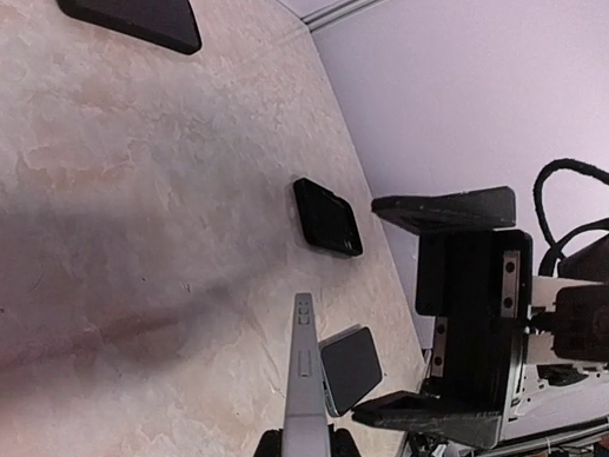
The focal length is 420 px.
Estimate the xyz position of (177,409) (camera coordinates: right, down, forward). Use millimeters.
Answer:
(-71, 101, 210)

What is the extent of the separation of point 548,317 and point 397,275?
22.32 inches

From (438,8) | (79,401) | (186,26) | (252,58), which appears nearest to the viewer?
(79,401)

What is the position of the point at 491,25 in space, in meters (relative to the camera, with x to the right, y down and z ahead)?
(0.370, -0.403, 0.700)

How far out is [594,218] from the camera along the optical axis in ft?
2.152

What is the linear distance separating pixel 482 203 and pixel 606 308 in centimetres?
7.5

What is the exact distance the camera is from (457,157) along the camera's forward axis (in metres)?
0.758

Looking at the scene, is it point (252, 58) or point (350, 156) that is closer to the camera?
point (252, 58)

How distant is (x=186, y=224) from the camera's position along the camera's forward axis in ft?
0.892

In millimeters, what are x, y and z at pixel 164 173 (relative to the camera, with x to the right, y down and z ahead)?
(-94, -37, 267)

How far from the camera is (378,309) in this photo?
58.7 centimetres

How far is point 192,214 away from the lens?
28.2 centimetres

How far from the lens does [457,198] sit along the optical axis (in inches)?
6.86

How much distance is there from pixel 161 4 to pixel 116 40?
0.233 ft

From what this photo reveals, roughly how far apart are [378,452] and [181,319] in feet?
1.064

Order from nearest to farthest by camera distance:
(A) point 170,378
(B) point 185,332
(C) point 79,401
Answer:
(C) point 79,401
(A) point 170,378
(B) point 185,332

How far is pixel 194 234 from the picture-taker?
276 mm

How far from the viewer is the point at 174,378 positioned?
218mm

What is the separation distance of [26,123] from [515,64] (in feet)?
2.618

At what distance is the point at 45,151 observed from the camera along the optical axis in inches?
7.22

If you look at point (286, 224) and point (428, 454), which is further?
point (428, 454)

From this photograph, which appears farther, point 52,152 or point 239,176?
point 239,176

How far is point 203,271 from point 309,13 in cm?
71.2
